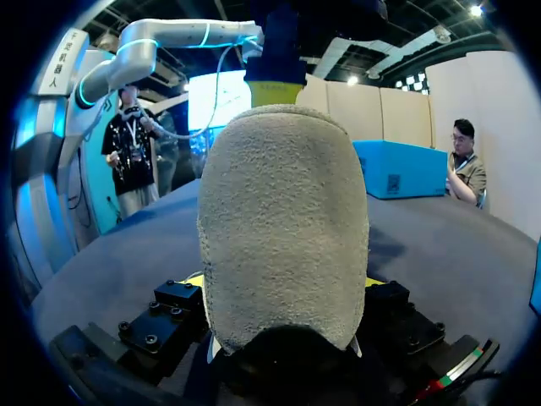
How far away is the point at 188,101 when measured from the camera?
1.465m

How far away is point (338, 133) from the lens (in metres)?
0.061

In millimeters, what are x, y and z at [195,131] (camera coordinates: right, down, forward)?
(-942, -831, 1641)

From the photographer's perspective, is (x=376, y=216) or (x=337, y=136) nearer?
(x=337, y=136)

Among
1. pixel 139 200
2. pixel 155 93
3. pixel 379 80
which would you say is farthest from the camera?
pixel 379 80

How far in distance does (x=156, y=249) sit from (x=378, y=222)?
0.347 m

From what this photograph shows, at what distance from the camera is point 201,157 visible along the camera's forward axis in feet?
6.436

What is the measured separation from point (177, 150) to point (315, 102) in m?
1.885

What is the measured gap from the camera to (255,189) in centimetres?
5.5

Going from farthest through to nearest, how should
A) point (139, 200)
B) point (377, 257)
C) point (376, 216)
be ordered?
point (139, 200) → point (376, 216) → point (377, 257)

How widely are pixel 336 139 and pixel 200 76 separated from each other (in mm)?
2129

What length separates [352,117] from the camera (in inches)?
79.98

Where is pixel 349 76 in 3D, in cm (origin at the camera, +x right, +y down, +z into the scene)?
(194.0, -380.6, 384.7)

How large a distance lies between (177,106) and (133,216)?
7.603ft

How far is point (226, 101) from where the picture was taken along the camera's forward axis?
60.91 inches

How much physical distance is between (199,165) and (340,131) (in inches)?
88.10

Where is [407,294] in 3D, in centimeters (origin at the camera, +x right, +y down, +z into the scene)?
(5.8, 4.0, 6.1)

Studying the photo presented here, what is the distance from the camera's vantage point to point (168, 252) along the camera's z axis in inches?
7.82

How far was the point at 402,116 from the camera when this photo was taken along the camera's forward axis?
1846 mm

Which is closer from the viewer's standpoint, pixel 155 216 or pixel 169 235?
pixel 169 235

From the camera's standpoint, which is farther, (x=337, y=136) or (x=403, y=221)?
(x=403, y=221)

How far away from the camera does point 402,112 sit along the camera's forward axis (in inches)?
71.99

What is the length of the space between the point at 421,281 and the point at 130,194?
146.1cm
